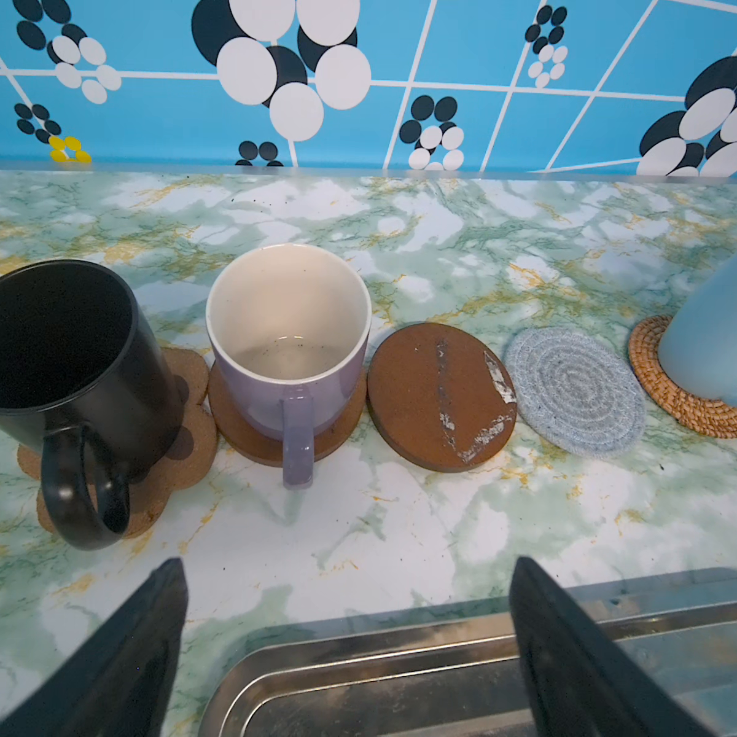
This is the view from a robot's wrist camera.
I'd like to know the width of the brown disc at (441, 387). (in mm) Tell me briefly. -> 107 mm wide.
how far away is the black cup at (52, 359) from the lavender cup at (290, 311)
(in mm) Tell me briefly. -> Straight line: 141 mm.
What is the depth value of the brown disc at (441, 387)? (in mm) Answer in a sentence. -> It's about 299 mm away.
